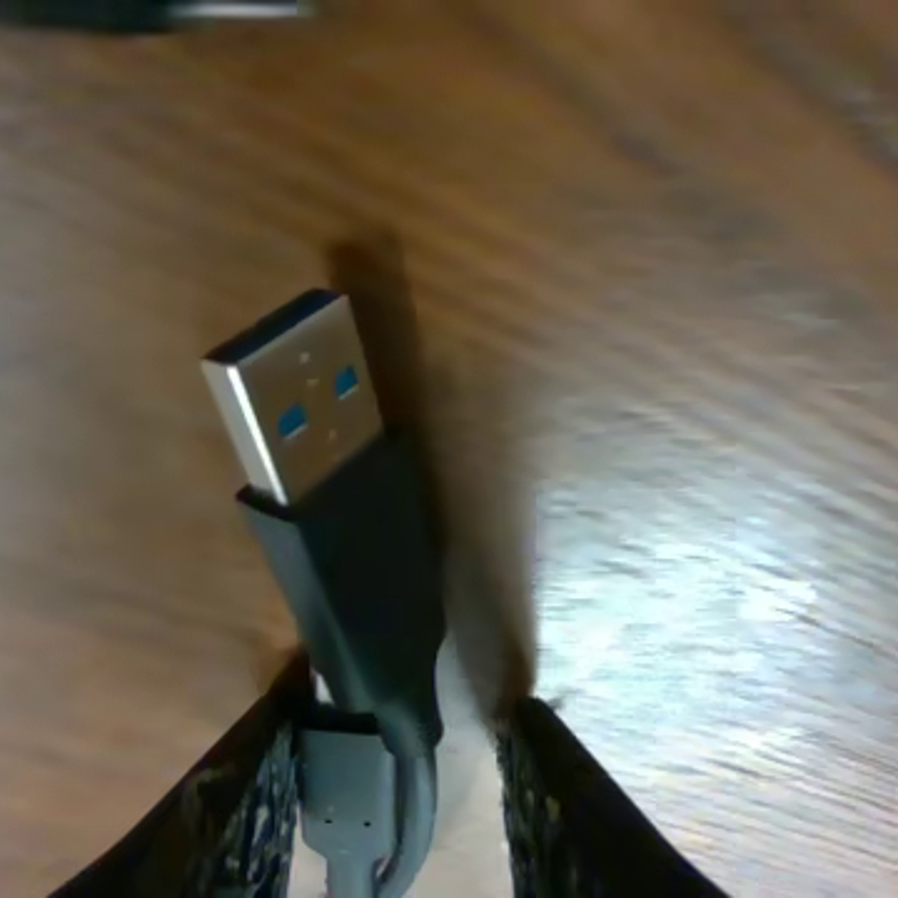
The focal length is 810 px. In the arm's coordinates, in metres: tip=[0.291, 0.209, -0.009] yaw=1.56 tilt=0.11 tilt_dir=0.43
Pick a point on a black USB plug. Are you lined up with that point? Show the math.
Black USB plug: pixel (342, 510)
Going straight down, the gripper lands at: (410, 736)
Gap right in the image ≈ -0.006 m
Gap up in the image ≈ 0.036 m
Image right, in the arm's axes = (cos(yaw), sin(yaw)) = (cos(1.56), sin(1.56)) = (0.011, 1.000)
Image up, in the arm's axes = (-sin(yaw), cos(yaw)) = (-1.000, 0.011)
Move = gap right × image right + gap up × image up = -0.006 × (0.011, 1.000) + 0.036 × (-1.000, 0.011) = (-0.036, -0.006) m
Goal = tip + move = (0.291, 0.209) + (-0.036, -0.006) = (0.255, 0.203) m
Distance to move = √((-0.036)² + (-0.006)²) = 0.036 m
Lined up (within 0.02 m)? 0.036 ≥ 0.02, so no
